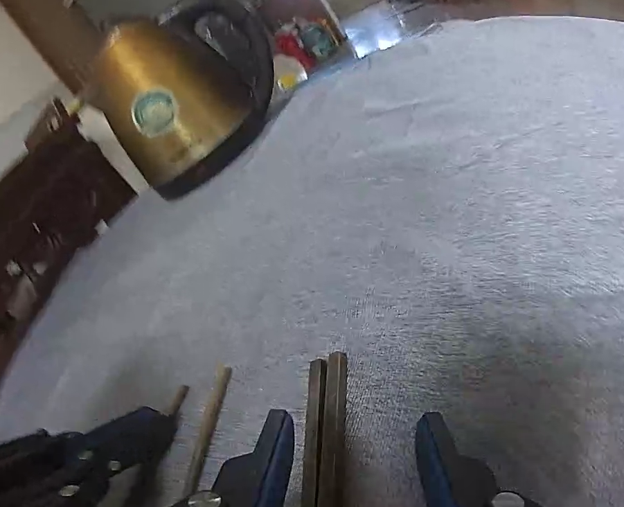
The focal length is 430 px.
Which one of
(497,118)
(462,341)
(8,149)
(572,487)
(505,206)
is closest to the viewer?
(572,487)

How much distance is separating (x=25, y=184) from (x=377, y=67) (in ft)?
2.052

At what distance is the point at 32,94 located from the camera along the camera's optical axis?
1855 millimetres

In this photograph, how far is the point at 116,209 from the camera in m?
0.840

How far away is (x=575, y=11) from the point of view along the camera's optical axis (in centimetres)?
192.5

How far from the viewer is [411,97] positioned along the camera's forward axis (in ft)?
1.060

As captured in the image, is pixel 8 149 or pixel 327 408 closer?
pixel 327 408

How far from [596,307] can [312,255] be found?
148 millimetres

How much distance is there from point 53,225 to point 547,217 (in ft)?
2.551

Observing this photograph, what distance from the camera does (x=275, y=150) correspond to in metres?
0.397

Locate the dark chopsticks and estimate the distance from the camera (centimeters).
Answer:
(321, 487), 12.6 centimeters

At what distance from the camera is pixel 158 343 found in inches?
10.31

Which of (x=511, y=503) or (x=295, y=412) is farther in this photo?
(x=295, y=412)

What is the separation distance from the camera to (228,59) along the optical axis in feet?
1.491

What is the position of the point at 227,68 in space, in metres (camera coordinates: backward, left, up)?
(-0.444, 0.097, 0.211)

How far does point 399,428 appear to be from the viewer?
13.0 cm

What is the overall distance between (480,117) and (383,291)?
0.471ft

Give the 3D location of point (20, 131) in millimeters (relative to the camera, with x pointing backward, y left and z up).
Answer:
(-1728, 1476, 664)

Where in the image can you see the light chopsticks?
(210, 425)
